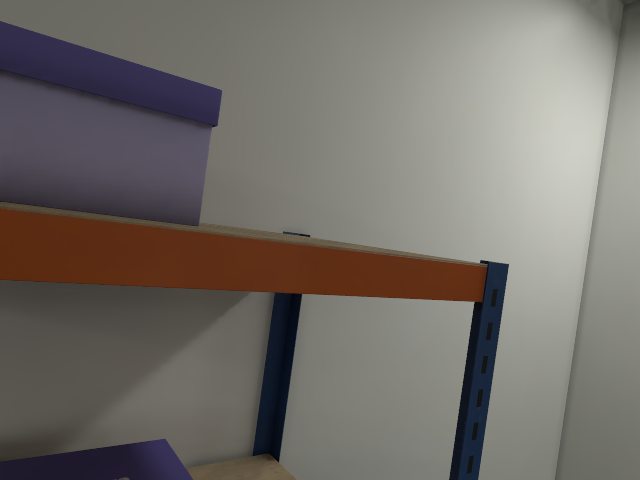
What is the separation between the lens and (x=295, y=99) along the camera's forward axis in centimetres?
87.8

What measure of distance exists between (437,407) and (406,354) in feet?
0.657

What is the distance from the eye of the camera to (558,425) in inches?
61.46

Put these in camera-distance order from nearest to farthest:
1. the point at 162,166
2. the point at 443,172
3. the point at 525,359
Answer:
the point at 162,166 → the point at 443,172 → the point at 525,359

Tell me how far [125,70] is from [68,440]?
59.9 cm

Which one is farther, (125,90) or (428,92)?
(428,92)

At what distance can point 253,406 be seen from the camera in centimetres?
88.5

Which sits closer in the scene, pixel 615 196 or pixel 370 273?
pixel 370 273

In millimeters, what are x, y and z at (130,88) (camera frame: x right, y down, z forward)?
(-149, -119, 368)

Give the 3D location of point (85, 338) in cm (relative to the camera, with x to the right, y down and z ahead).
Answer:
(-35.5, 14.9, 70.7)

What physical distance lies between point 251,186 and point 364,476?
71.3cm

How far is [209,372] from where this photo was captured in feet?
2.715

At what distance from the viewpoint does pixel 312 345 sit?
951 mm

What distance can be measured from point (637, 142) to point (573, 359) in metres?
0.733

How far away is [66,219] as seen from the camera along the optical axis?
0.278 meters

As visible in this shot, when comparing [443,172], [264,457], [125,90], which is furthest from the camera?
[443,172]

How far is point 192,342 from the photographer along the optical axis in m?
0.805

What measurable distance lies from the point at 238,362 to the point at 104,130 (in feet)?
1.919

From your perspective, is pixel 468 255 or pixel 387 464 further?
pixel 468 255

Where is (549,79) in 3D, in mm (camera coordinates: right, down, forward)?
(663, -464, 1350)

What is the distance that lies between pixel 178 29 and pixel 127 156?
46.3 cm

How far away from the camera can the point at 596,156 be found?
154.6 cm

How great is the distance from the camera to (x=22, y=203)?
0.337 metres
